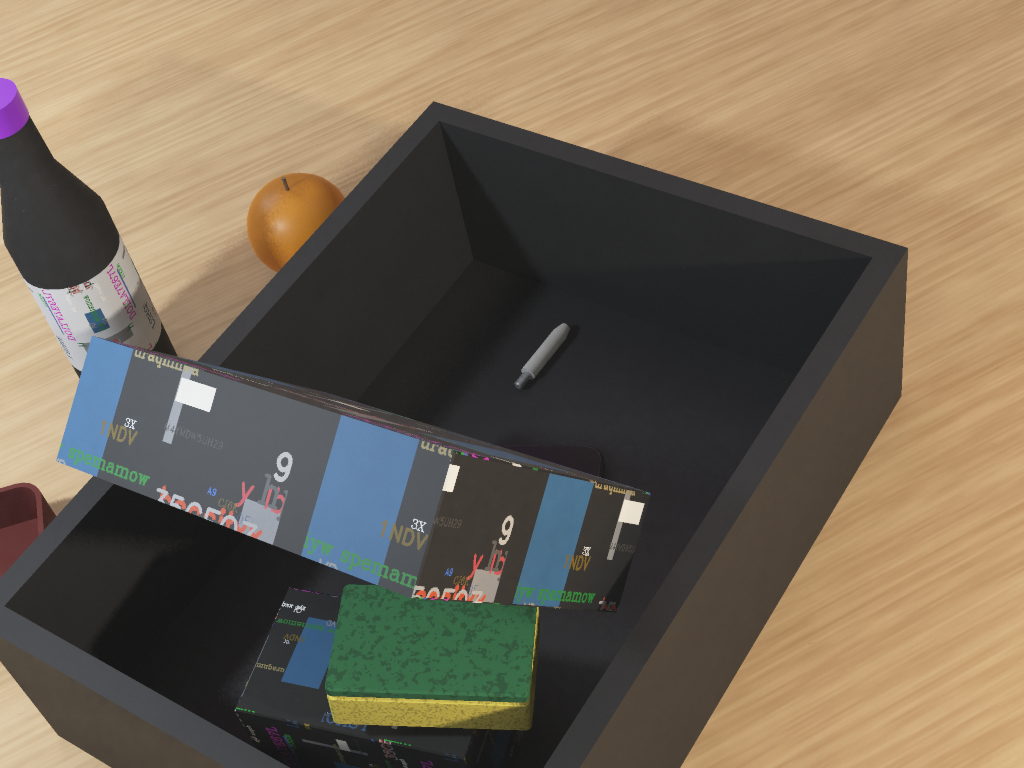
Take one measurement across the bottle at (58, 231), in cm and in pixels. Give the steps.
Actual size ≈ 5.8 cm
Edges: (11, 256), (106, 208)
Size in pixels = √((106 - 11)² + (256 - 208)²) = 106 px
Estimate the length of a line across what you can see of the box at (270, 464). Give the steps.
Actual size ≈ 26.1 cm
Edges: (72, 403), (627, 575)
Size in pixels = √((627 - 72)² + (575 - 403)²) = 581 px
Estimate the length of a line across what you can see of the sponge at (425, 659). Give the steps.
Actual size ≈ 9.3 cm
Edges: (331, 652), (536, 669)
Size in pixels = √((536 - 331)² + (669 - 652)²) = 206 px
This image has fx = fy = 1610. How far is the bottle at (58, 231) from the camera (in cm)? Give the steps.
Depth = focal length · actual size / size in pixels = 1610 · 5.8 / 106 = 88.1 cm
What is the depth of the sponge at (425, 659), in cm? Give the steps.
Depth = focal length · actual size / size in pixels = 1610 · 9.3 / 206 = 72.7 cm
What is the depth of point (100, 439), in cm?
69.7
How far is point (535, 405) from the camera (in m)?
0.946
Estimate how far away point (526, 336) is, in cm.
98.2
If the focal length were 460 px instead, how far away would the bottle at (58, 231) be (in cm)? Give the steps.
Depth = focal length · actual size / size in pixels = 460 · 5.8 / 106 = 25.2 cm
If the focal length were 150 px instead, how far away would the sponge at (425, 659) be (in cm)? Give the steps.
Depth = focal length · actual size / size in pixels = 150 · 9.3 / 206 = 6.8 cm
